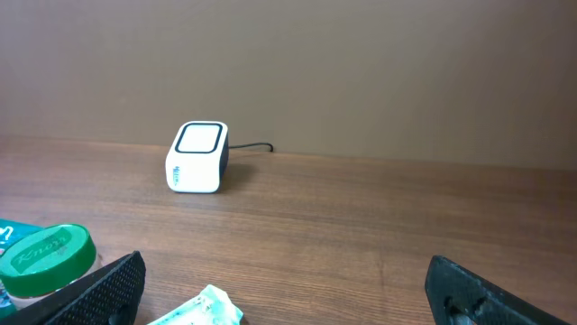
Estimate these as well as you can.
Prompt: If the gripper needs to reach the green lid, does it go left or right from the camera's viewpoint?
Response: left

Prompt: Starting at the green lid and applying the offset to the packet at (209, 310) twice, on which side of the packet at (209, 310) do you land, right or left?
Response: right

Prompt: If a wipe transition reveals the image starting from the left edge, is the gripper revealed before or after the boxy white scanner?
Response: after

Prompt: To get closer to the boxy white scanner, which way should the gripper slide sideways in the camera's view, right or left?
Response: left

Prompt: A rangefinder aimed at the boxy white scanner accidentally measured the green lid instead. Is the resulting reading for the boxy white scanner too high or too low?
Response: too low

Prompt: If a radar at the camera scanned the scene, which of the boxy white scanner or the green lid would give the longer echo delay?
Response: the boxy white scanner

